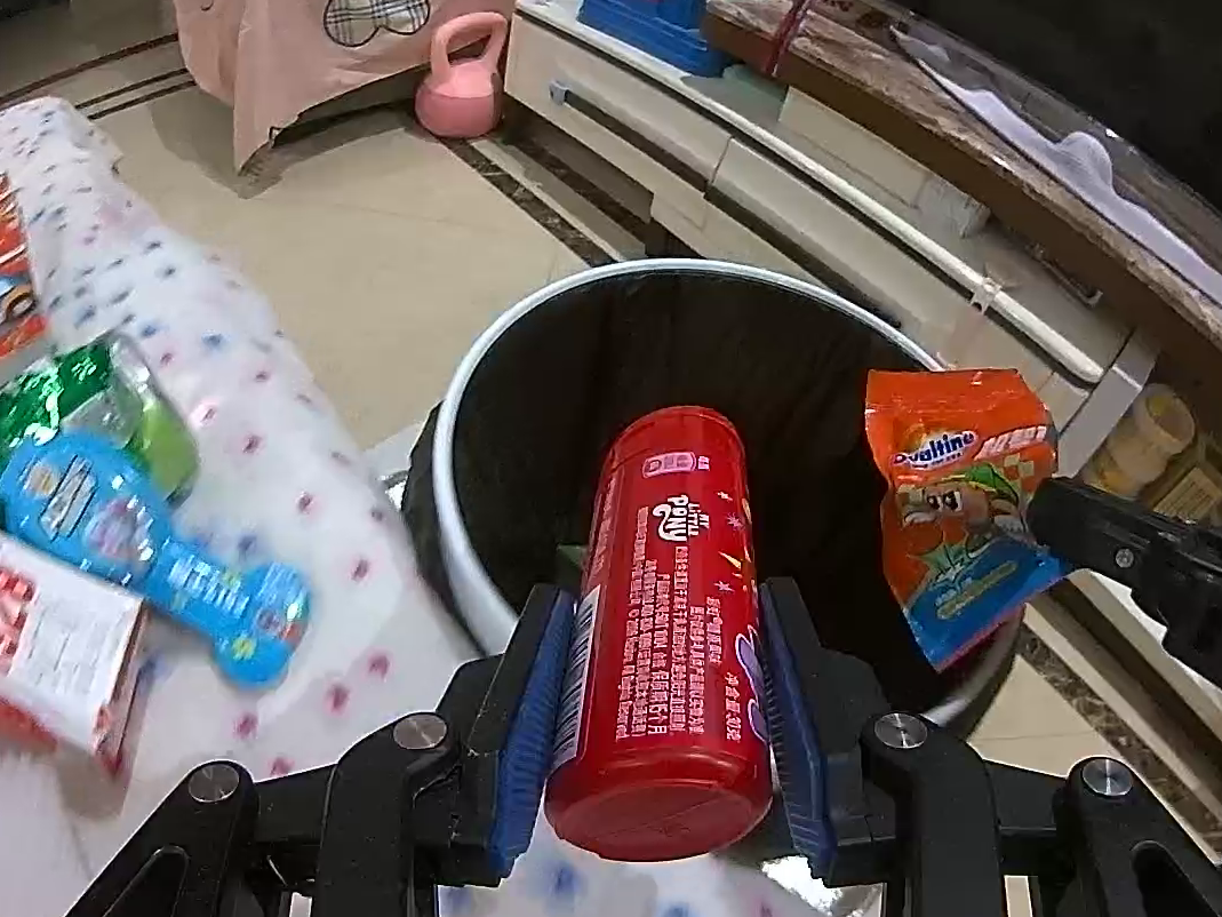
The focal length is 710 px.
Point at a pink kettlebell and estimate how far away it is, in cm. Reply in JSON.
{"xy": [462, 77], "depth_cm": 123.5}
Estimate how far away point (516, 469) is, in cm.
27.3
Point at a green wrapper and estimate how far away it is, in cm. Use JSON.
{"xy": [79, 403], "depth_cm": 17.8}
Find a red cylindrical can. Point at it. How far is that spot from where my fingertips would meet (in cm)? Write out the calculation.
Where the fingertips would meet: at (652, 604), depth ≈ 13.1 cm
Red cylindrical can: at (662, 643), depth ≈ 9.1 cm
Forward = object depth - fingertip depth = 9.1 - 13.1 = -4.0 cm
Right of the fingertips ≈ 0.1 cm
Down from the fingertips ≈ -0.5 cm
Total distance = sqrt(forward^2 + right^2 + down^2) = sqrt((-4.0)^2 + 0.1^2 + (-0.5)^2) = 4.0 cm
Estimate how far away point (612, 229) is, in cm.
119.9
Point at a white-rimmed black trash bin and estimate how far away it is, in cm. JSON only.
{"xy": [508, 380], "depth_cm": 24.5}
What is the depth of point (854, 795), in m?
0.066
